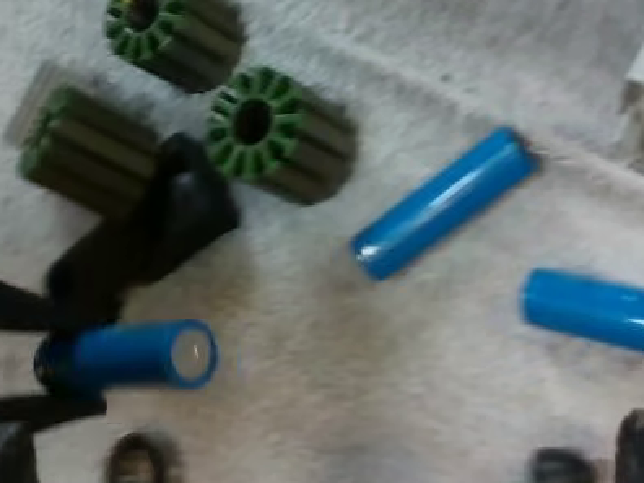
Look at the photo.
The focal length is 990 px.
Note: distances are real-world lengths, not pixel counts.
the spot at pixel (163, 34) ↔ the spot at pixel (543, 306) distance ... 171 mm
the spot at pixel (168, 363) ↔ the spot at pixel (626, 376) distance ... 135 mm
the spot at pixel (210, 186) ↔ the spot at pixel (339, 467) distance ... 115 mm
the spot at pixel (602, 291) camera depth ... 291 mm
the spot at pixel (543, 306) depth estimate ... 297 mm
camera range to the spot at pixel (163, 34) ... 364 mm
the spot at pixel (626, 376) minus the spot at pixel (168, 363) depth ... 47 mm
